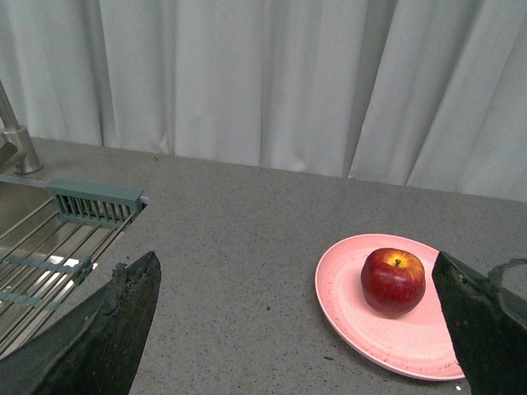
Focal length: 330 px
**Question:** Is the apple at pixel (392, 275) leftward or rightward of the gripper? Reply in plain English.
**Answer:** Relative to my fingers, the apple at pixel (392, 275) is on my right.

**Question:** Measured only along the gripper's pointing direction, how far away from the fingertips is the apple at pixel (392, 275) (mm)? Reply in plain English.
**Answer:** Along where the gripper points, the separation between its tips and the apple at pixel (392, 275) is 213mm.

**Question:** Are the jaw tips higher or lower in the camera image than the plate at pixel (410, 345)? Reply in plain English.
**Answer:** The jaw tips are higher in the camera image.

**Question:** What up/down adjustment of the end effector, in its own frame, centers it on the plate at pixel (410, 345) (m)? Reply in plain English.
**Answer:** For the arm to point straight at the plate at pixel (410, 345), its up/down shift in the gripper frame is 0.277m down.

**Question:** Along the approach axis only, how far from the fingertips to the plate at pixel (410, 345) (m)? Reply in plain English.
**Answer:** The plate at pixel (410, 345) lies ahead of the gripper tips, along the gripper axis, by 0.173m.

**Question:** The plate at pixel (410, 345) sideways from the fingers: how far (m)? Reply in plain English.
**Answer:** The horizontal offset in the image from the tool tip to the plate at pixel (410, 345) is 0.167m right.

